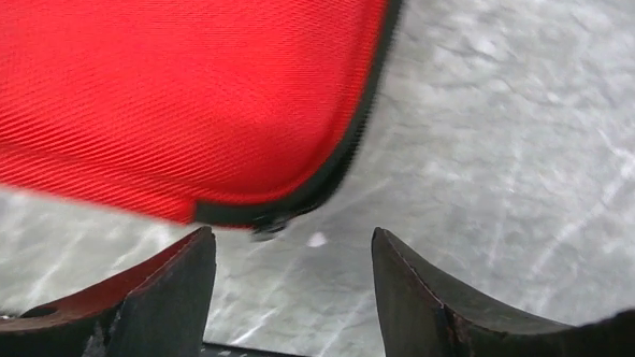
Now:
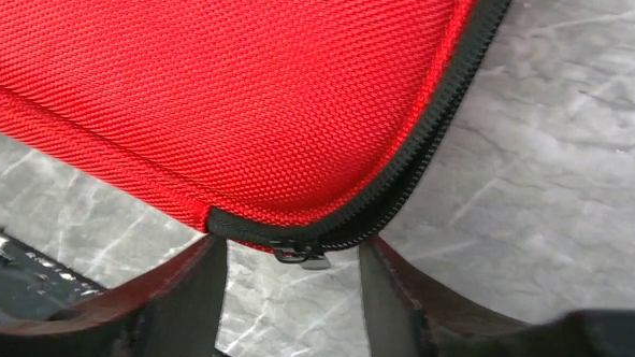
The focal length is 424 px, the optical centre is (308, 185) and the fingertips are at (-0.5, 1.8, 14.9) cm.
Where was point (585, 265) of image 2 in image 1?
[467, 177]
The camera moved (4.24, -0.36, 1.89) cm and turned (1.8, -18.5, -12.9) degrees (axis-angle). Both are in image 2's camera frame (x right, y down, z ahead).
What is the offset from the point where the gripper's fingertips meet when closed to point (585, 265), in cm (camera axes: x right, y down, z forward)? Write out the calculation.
Same point in image 1: (467, 177)
Lens distortion: small
Corrected for the turn = (467, 177) rotated by (-1.8, 18.5, 12.9) degrees = (647, 251)
Disparity in x = 647 − 585 = 62 px
Pixels from centre = 647 − 308 = 339 px
Depth = (focal length × move right − pixels from centre × move ahead) / disparity = (424 × 4.24 − 339 × 1.89) / 62 = (1797.76 − 640.71) / 62 = 1157.05 / 62 = 18.7 cm
Right of the camera ≈ 12.4 cm
Down from the camera ≈ 3.5 cm
From the fingertips = (right, down, depth) − fingertips = (12.4, 3.5, 18.7) − (-0.5, 1.8, 14.9) = (12.9, 1.7, 3.8) cm
Between the fingers? no
